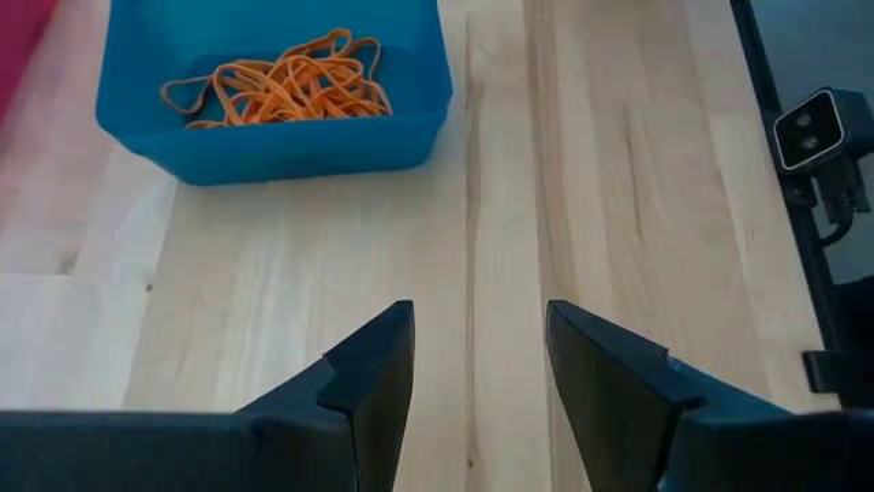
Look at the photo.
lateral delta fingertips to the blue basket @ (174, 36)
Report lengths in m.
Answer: Left 0.190 metres
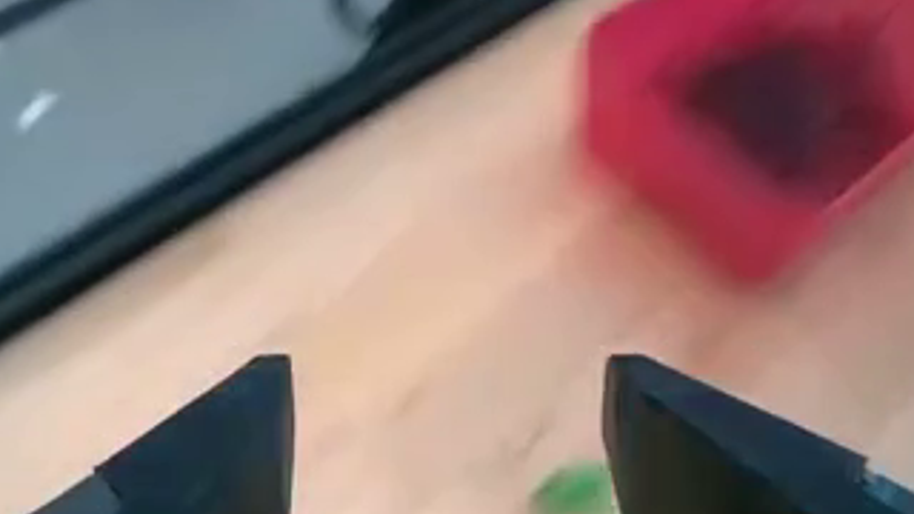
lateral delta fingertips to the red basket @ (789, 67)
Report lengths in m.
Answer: Right 0.205 metres
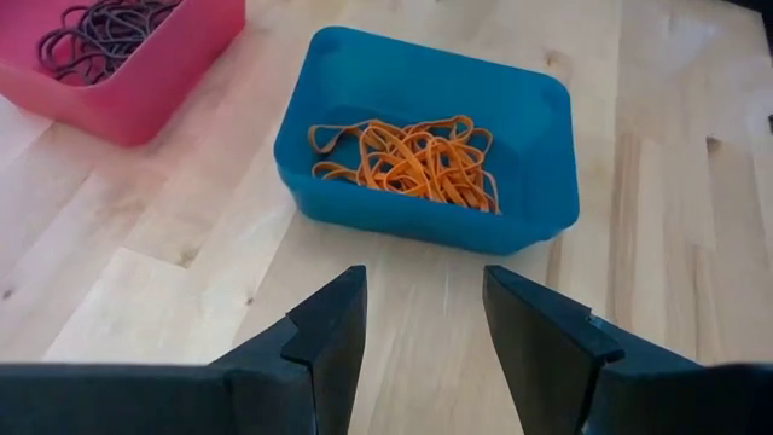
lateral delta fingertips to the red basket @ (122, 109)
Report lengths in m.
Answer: Left 0.180 metres
